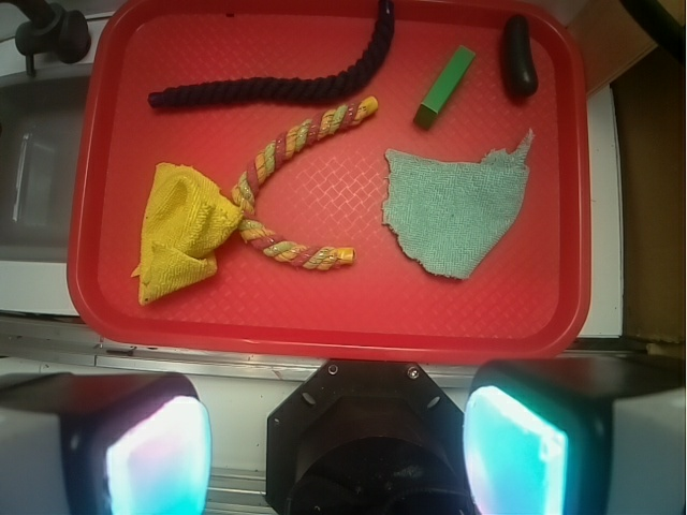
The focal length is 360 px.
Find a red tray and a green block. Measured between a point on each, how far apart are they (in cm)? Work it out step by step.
Red tray: pixel (323, 321), depth ≈ 28.2 cm
Green block: pixel (444, 87), depth ≈ 27.2 cm
Difference in the image plane ≈ 20.7 cm
Depth difference = 28.2 − 27.2 = 1.0 cm
Distance = √(difference in the image plane² + depth difference²) = √(20.7² + 1.0²) = 20.7 cm
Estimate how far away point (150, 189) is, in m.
0.287
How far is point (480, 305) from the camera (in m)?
0.283
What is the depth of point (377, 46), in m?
0.286
